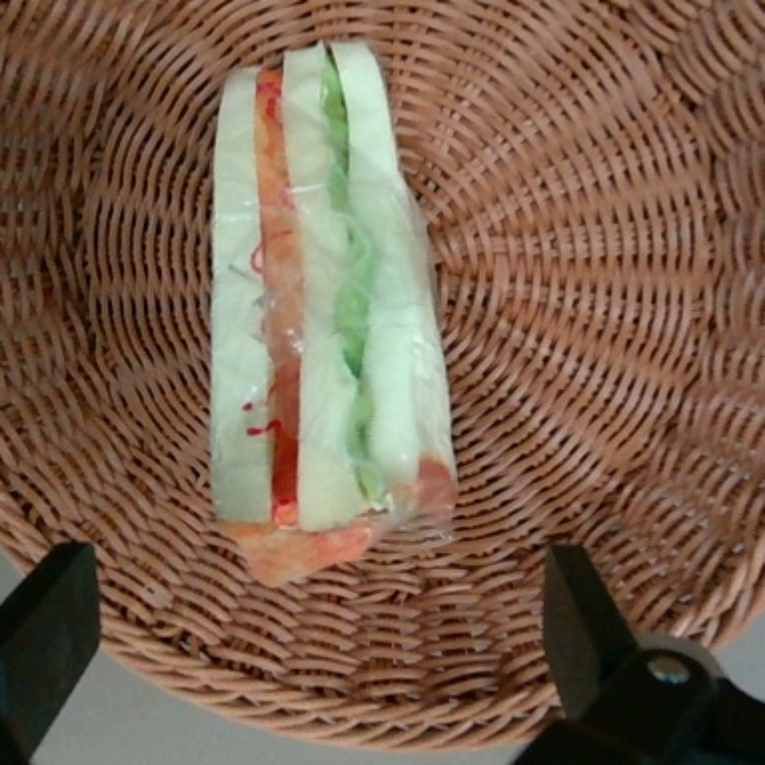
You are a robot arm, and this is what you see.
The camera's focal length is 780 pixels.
Does moving the gripper forward 19 cm result in the fingertips passing the basket seen at (x=700, y=220)?
yep
Is rightward gripper motion going to take it toward the basket seen at (x=700, y=220)?
yep
In comparison with the basket seen at (x=700, y=220), is the sandwich seen at (x=320, y=320) positioned left or right in the photo?
left
Should the gripper move down or up in the image if it needs to back off from the basket seen at (x=700, y=220)?
down
